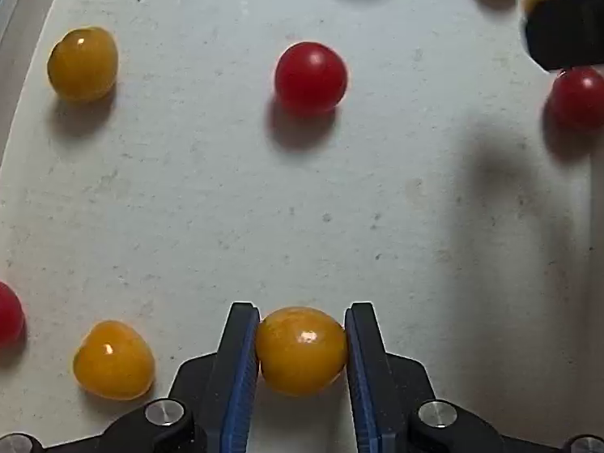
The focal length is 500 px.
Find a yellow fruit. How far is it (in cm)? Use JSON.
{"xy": [299, 344], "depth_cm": 10.7}
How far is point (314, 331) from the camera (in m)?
0.109
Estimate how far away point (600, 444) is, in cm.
6.4
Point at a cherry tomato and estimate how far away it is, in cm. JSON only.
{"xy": [308, 69], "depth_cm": 13.6}
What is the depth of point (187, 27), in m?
0.155
